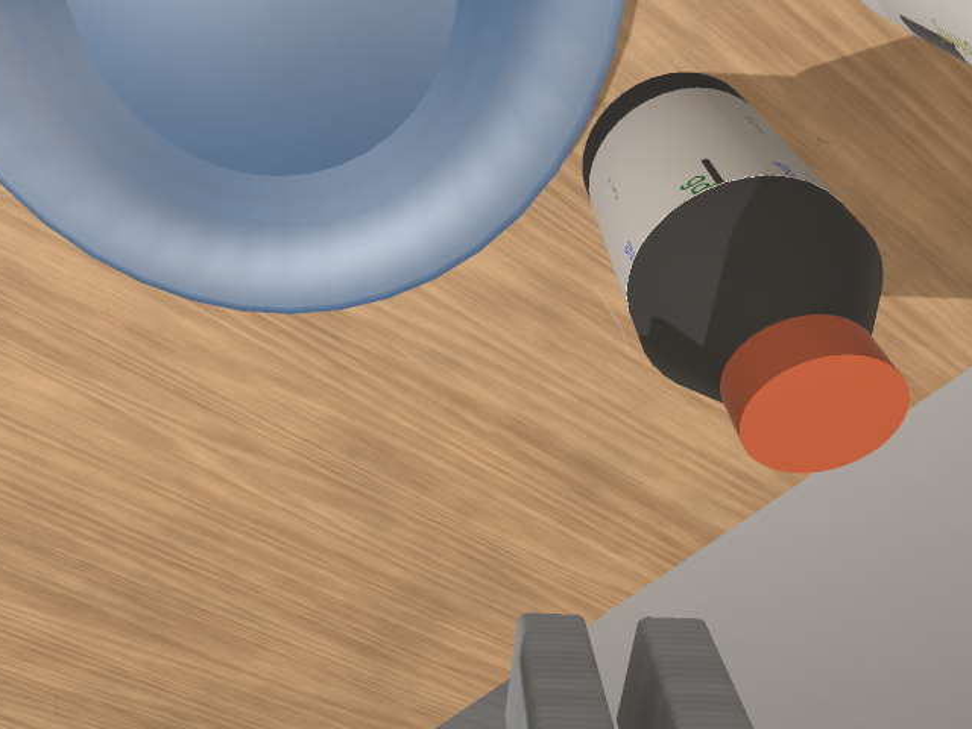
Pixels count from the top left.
Input: From the wrist camera view, is the bottle at (x=743, y=272) on the gripper's left side?
(A) No
(B) Yes
Output: (A) No
Input: From the wrist camera view, is the surface at (x=679, y=426) on the gripper's left side?
(A) No
(B) Yes
Output: (A) No
Input: From the wrist camera view, is the surface at (x=160, y=293) on the gripper's left side?
(A) No
(B) Yes
Output: (B) Yes
Input: From the wrist camera view, is the surface at (x=179, y=102) on the gripper's left side?
(A) No
(B) Yes
Output: (B) Yes
Input: gripper pushed 400 millimeters where it points... still short of the surface at (x=679, y=426)?
(A) Yes
(B) No
Output: (B) No
